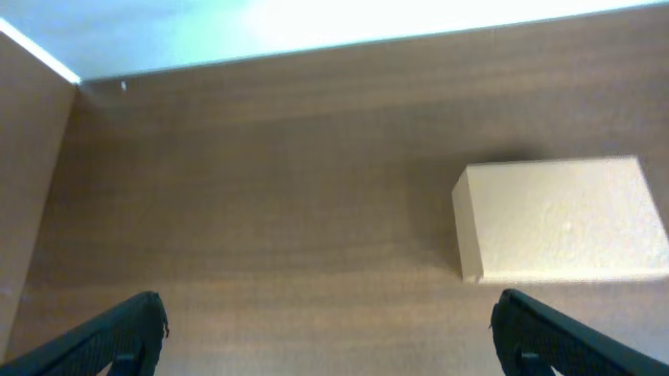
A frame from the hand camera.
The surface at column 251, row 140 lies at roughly 596 mm from the camera.
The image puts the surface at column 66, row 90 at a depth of 674 mm.
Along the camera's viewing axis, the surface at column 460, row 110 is 568 mm out.
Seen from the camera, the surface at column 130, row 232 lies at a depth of 560 mm.
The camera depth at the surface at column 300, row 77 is 632 mm.
